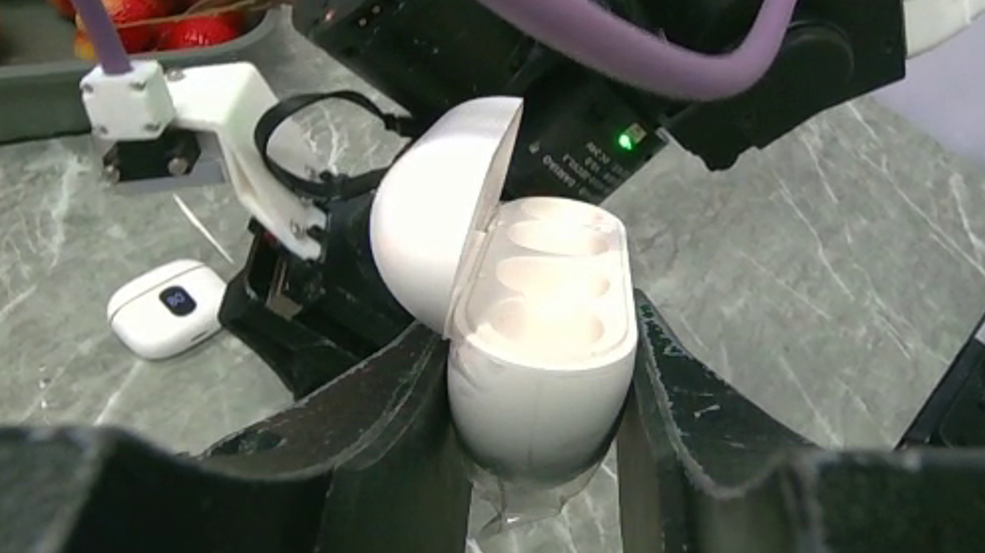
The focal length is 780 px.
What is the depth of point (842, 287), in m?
0.563
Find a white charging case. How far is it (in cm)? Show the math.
Pixel: (522, 281)
Edge pixels: (438, 120), (601, 452)
Span in pixels = √((601 − 438)² + (452 − 120)²) = 370 px
Real span ≈ 5.0 cm
Distance = focal length × real span ÷ span in pixels = 780 × 5.0 ÷ 370 = 10.5 cm
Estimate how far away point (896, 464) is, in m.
0.034
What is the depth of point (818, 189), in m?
0.638
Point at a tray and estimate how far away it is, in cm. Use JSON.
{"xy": [18, 98], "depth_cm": 41.7}
